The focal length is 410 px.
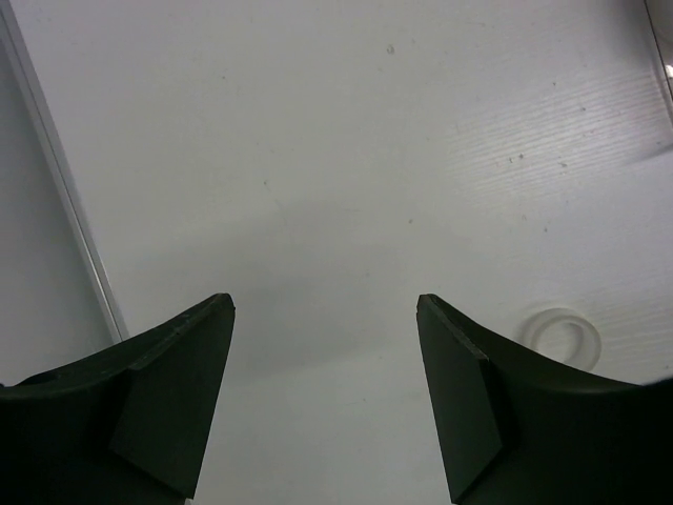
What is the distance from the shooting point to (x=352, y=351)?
1.150 ft

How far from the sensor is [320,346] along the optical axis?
13.97 inches

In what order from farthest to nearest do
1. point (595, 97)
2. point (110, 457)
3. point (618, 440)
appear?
point (595, 97), point (110, 457), point (618, 440)

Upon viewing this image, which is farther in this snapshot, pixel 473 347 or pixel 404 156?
pixel 404 156

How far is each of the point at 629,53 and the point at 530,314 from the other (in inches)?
7.74

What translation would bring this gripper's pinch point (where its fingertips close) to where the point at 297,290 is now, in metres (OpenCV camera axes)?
(-0.030, 0.011, 0.201)

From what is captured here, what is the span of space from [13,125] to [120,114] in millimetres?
147

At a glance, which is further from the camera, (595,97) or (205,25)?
(205,25)

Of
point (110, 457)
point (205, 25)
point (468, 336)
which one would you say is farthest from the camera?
point (205, 25)

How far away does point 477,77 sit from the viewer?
0.301 metres

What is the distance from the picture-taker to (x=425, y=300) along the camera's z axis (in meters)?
0.137

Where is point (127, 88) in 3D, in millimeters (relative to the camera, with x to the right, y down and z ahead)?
(-182, -145, 350)

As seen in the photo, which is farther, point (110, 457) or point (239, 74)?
point (239, 74)

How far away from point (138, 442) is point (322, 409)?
0.299 meters

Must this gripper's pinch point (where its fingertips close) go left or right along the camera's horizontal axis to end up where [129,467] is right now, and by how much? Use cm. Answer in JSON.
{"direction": "left", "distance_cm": 3.5}

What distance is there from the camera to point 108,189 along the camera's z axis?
1.204ft

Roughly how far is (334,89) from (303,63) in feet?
0.108

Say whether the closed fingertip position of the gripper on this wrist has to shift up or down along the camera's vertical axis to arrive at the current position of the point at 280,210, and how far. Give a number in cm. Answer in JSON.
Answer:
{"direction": "up", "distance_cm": 5.6}

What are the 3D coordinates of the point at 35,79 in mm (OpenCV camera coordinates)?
(-274, -161, 366)

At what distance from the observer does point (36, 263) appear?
41.4 cm

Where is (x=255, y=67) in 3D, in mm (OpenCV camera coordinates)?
(-68, -153, 328)

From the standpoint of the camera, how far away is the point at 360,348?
0.349 meters

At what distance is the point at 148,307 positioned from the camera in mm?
379

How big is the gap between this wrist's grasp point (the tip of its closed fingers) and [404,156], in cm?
20.2

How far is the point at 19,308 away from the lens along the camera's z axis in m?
0.390

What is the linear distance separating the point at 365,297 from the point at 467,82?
18.2cm

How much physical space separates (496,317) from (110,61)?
38.7 centimetres
